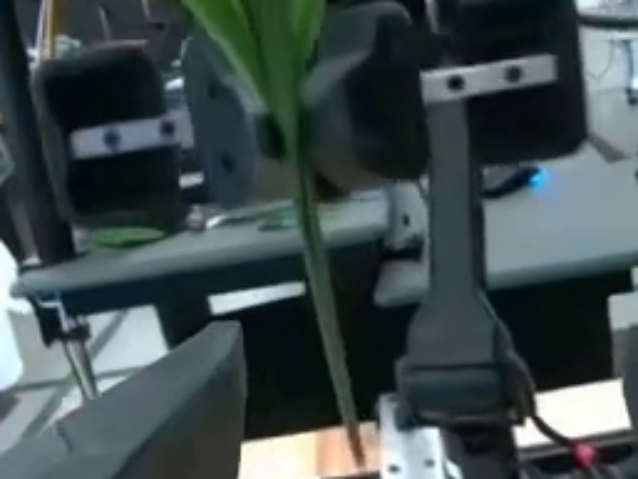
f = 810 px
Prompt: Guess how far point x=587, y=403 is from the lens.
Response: 28.4in.

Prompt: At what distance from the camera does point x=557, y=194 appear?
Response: 43.9in.

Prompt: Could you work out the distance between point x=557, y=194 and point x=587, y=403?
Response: 17.9in.

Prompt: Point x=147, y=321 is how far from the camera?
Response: 137.7in.

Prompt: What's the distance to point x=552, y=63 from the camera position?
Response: 10.8in.

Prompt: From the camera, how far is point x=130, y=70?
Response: 11.4in.

